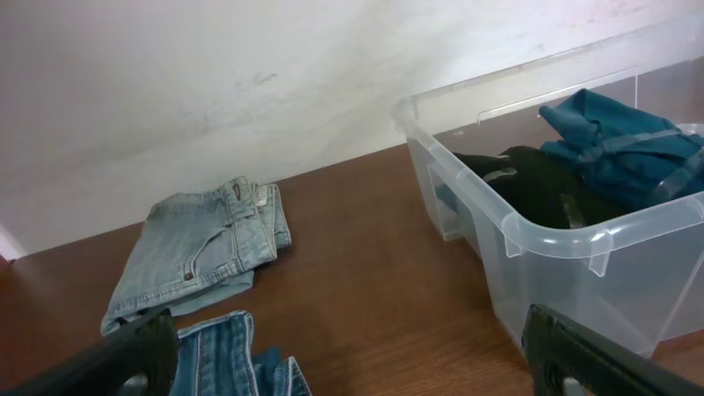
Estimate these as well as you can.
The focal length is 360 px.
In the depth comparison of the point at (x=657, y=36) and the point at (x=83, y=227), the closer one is the point at (x=657, y=36).
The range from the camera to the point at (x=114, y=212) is 626 mm.
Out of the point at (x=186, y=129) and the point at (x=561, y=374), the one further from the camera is the point at (x=186, y=129).
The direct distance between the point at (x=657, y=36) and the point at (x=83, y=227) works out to 882 mm.
